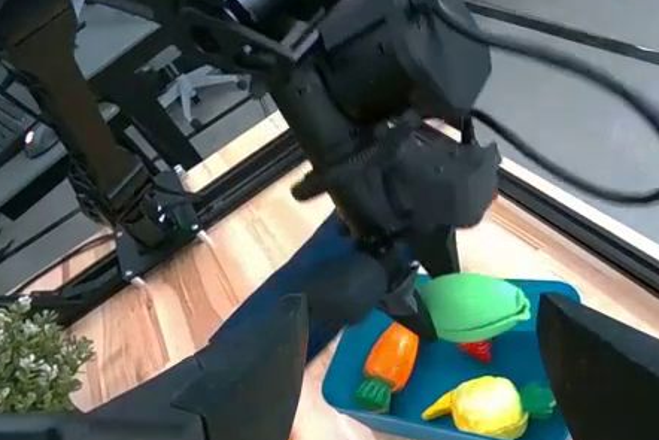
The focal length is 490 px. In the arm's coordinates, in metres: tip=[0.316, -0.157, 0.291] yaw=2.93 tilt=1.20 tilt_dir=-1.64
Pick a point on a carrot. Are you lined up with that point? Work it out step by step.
Carrot: pixel (388, 357)
Where the gripper would land if it went straight down: below the picture
Gap right in the picture ≈ -0.101 m
Gap up in the picture ≈ 0.158 m
Picture right, in the arm's axes = (cos(yaw), sin(yaw)) = (cos(2.93), sin(2.93)) = (-0.978, 0.210)
Picture up, in the arm's axes = (-sin(yaw), cos(yaw)) = (-0.210, -0.978)
Move = gap right * picture right + gap up * picture up = -0.101 * (-0.978, 0.210) + 0.158 * (-0.210, -0.978) = (0.066, -0.176) m
New position = tip + move = (0.316, -0.157) + (0.066, -0.176) = (0.382, -0.333) m
Distance to move = sqrt(0.066^2 + (-0.176)^2) = 0.188 m
Lined up (within 0.02 m)? 0.188 >= 0.02, so no
